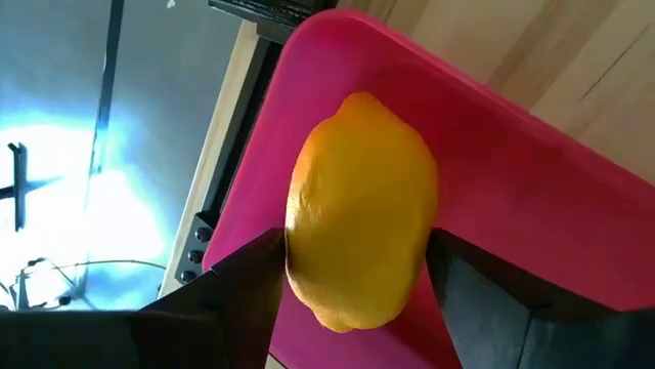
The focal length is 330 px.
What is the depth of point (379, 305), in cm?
9.4
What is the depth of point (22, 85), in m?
1.869
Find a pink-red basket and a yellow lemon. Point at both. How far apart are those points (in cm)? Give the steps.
Pink-red basket: at (532, 144), depth ~ 11.3 cm
Yellow lemon: at (360, 209), depth ~ 8.9 cm
Gap in the image plane ~ 6.5 cm
Depth gap = 11.3 - 8.9 = 2.4 cm
Total distance = sqrt(gap in the image plane**2 + depth gap**2) = sqrt(6.5**2 + 2.4**2) = 6.9 cm
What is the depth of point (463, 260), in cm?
8.1
